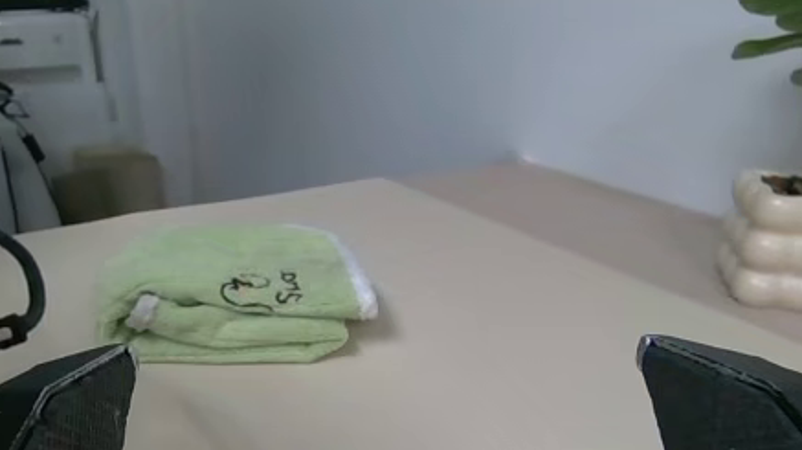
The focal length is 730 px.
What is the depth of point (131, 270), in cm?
45.6
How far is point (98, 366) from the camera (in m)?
0.09
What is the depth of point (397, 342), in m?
0.46
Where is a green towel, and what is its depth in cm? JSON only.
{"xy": [222, 294], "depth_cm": 43.5}
